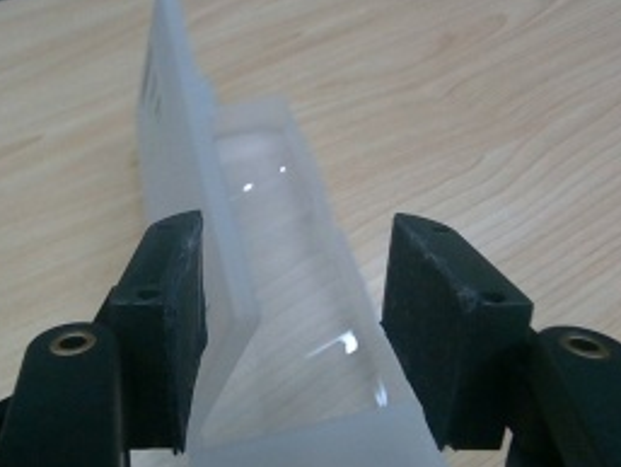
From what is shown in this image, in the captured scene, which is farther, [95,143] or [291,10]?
[291,10]

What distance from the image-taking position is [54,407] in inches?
2.23

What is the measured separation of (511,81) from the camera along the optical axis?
0.309 m

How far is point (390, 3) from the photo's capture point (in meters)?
0.371

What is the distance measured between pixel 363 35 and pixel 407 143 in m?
0.108

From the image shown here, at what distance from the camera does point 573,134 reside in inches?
11.01

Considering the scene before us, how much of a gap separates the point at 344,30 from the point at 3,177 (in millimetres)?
228

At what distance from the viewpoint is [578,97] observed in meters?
0.299

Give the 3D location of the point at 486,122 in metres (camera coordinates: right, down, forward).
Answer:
(0.091, -0.058, 0.287)

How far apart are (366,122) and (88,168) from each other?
15.0 cm

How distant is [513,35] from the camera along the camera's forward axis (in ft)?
1.121

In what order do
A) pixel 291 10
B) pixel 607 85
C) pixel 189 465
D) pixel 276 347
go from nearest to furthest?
1. pixel 189 465
2. pixel 276 347
3. pixel 607 85
4. pixel 291 10

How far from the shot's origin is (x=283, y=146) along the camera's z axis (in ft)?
0.901

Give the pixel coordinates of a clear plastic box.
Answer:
(281, 286)

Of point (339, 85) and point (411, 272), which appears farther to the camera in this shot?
point (339, 85)

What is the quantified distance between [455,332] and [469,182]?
0.189 m

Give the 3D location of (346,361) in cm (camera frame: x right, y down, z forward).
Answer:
(1.3, 4.8, 19.7)

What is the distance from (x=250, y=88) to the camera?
309 millimetres
